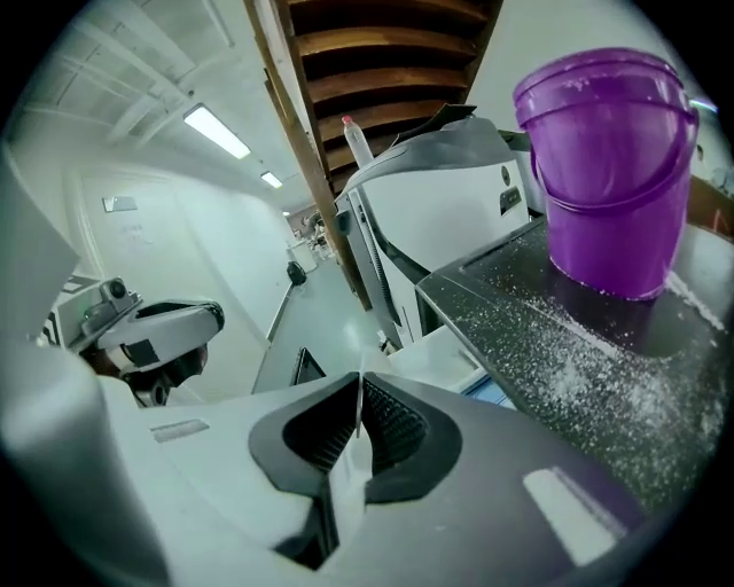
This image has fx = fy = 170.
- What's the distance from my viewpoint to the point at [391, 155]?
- About 0.36 metres
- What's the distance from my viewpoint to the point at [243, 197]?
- About 2.70 metres
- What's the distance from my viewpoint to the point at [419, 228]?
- About 0.39 metres
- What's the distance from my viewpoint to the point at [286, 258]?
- About 3.90 metres
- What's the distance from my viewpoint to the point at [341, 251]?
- About 1.48 metres
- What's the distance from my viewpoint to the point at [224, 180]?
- About 2.13 metres
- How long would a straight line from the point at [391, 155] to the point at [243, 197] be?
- About 3.61 metres
